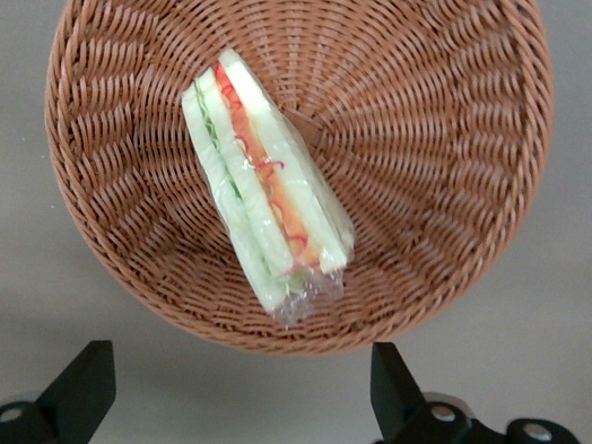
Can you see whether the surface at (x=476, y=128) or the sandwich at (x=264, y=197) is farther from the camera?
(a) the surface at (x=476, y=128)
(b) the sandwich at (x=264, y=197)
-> (a)
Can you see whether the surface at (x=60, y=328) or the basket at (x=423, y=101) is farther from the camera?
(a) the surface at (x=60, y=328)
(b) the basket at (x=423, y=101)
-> (a)
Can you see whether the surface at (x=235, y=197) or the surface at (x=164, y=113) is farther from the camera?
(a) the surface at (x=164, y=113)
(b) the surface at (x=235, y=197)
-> (a)
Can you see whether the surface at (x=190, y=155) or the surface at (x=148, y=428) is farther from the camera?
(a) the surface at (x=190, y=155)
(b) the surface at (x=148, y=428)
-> (b)
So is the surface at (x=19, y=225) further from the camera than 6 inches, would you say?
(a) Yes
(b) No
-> (a)
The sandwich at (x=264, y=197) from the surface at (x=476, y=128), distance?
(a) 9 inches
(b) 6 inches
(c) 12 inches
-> (b)
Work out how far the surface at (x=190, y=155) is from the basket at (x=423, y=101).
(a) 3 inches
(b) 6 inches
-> (b)
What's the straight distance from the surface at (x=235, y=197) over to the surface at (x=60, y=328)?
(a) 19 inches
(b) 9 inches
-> (b)
